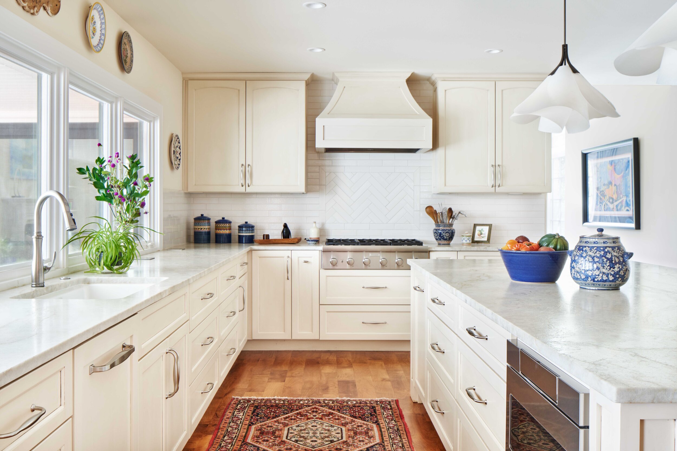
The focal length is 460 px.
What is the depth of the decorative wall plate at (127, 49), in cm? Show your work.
Edges: (124, 31), (128, 73)
Actual span ≈ 26.6 cm
Span in pixels = √((128 − 124)² + (73 − 31)²) = 42 px
Distance from the camera = focal length × actual span ÷ span in pixels = 460 × 26.6 ÷ 42 = 291.3 cm
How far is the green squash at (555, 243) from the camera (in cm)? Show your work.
Edges: (538, 240), (568, 249)
Actual span ≈ 12.7 cm
Span in pixels = √((568 − 538)² + (249 − 240)²) = 31 px
Distance from the camera = focal length × actual span ÷ span in pixels = 460 × 12.7 ÷ 31 = 188.5 cm
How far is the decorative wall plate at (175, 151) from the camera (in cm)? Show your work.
Edges: (175, 133), (175, 169)
Actual span ≈ 30.8 cm
Span in pixels = 169 − 133 = 36 px
Distance from the camera = focal length × actual span ÷ span in pixels = 460 × 30.8 ÷ 36 = 393.6 cm
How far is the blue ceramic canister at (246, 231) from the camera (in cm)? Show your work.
Edges: (246, 221), (246, 243)
Actual span ≈ 20.4 cm
Span in pixels = 243 − 221 = 22 px
Distance from the camera = focal length × actual span ÷ span in pixels = 460 × 20.4 ÷ 22 = 426.5 cm
